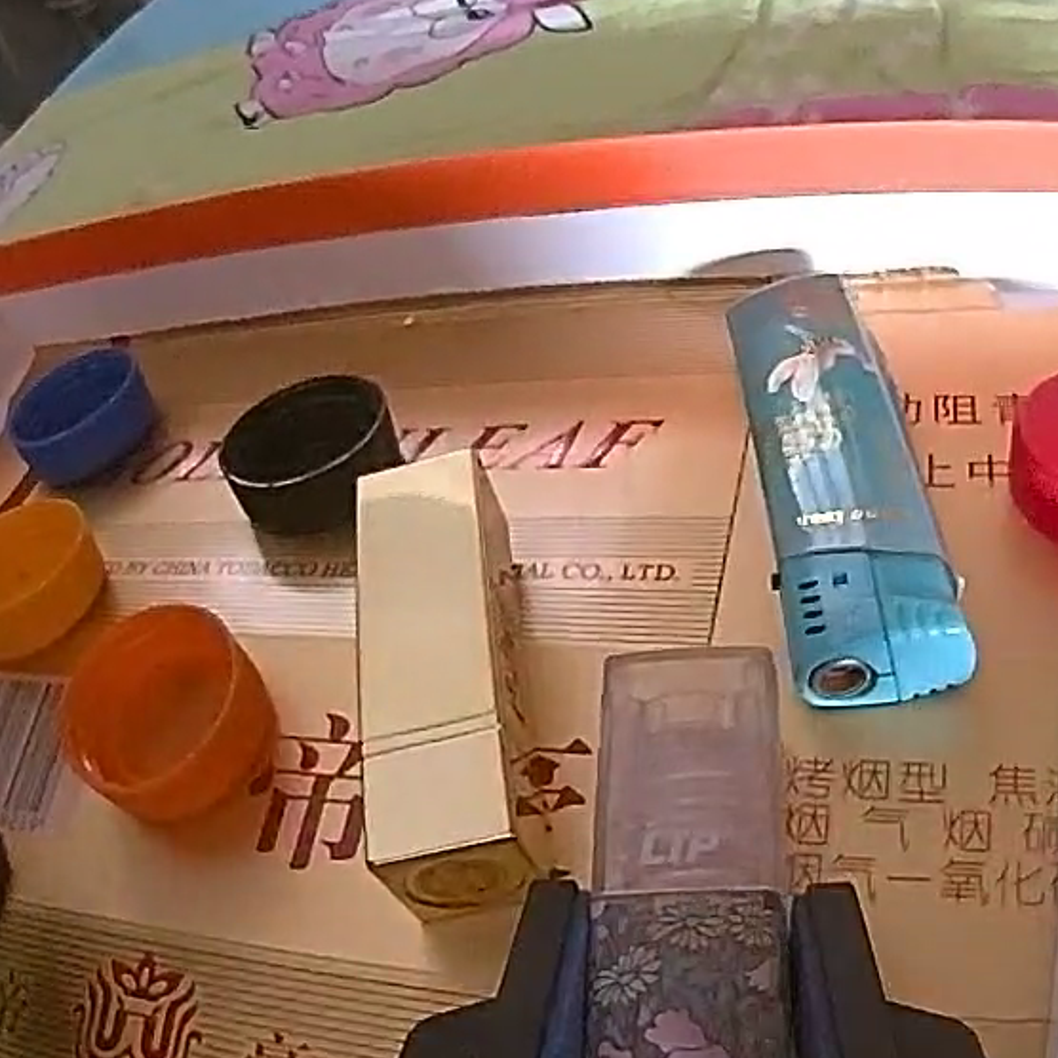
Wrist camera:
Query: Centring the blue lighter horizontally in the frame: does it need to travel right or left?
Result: left
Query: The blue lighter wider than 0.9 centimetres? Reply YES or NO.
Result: YES
